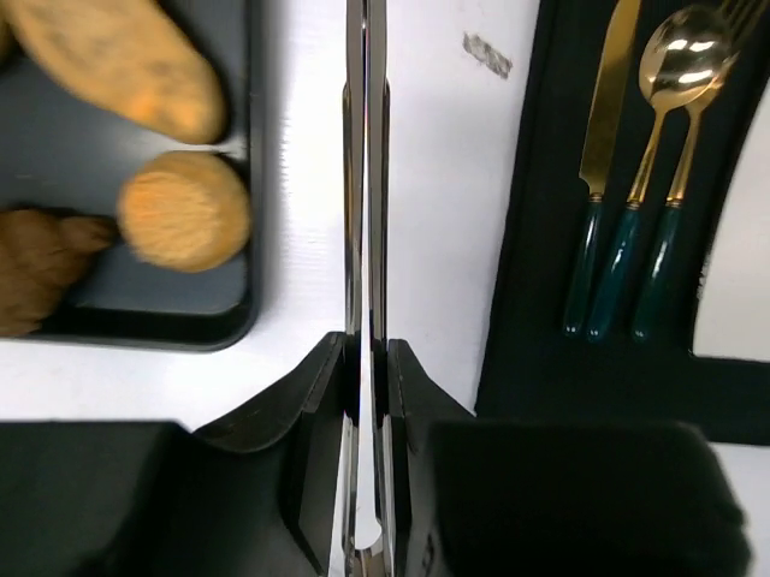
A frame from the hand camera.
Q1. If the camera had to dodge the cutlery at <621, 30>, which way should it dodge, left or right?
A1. Left

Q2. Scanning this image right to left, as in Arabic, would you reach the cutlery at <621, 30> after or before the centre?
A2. Before

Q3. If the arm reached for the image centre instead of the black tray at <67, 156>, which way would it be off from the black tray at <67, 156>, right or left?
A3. Right

